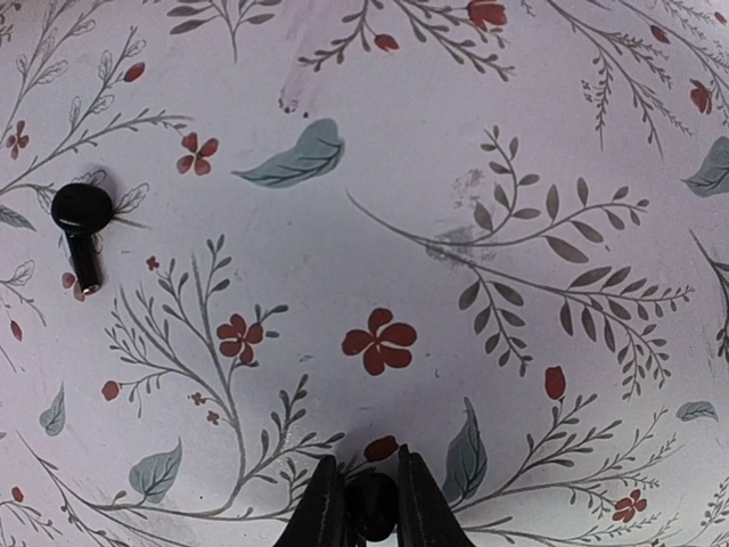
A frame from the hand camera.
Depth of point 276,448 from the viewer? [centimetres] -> Approximately 9.6 cm
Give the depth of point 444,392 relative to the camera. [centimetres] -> Approximately 9.3 cm
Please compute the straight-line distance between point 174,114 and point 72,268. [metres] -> Approximately 0.057 m
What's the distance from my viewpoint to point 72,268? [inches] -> Approximately 3.8 in
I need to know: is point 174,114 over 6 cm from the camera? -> Yes
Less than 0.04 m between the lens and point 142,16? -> No
